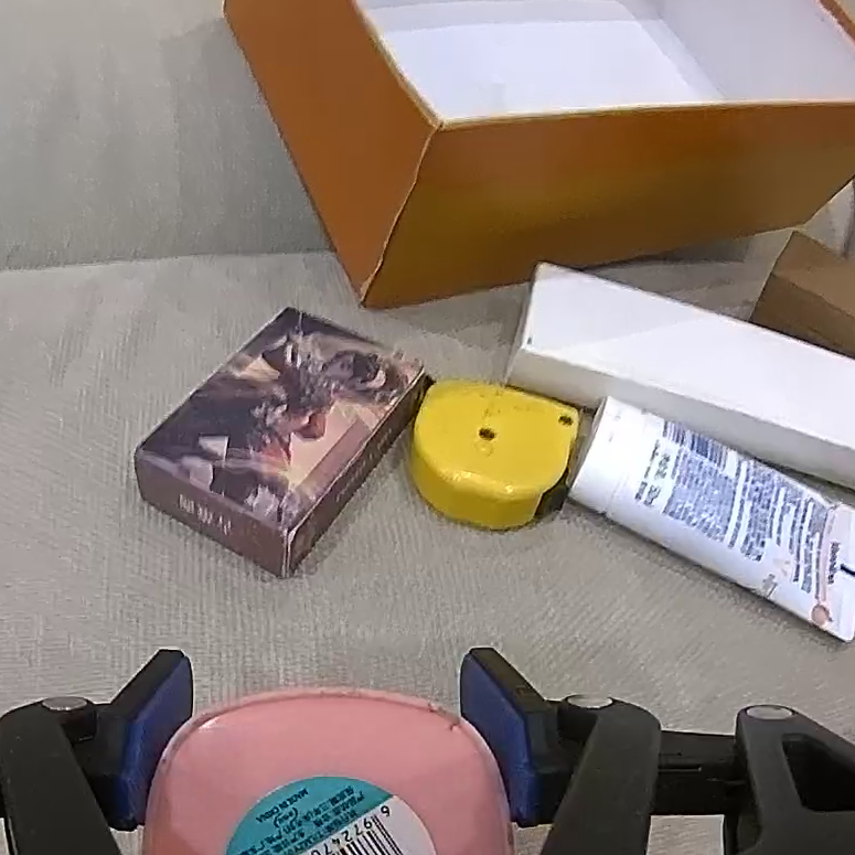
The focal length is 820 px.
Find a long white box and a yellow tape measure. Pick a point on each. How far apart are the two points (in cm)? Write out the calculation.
Long white box: pixel (707, 387), depth ≈ 25.7 cm
Yellow tape measure: pixel (492, 453), depth ≈ 24.2 cm
Difference across the image ≈ 8.2 cm
Depth difference = 25.7 - 24.2 = 1.5 cm
Distance = sqrt(difference across the image^2 + depth difference^2) = sqrt(8.2^2 + 1.5^2) = 8.3 cm
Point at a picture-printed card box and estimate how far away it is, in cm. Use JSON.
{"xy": [282, 442], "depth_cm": 23.3}
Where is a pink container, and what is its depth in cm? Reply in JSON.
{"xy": [327, 795], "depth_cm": 9.7}
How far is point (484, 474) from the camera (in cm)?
23.6
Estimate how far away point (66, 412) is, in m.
0.265
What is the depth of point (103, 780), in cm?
9.2
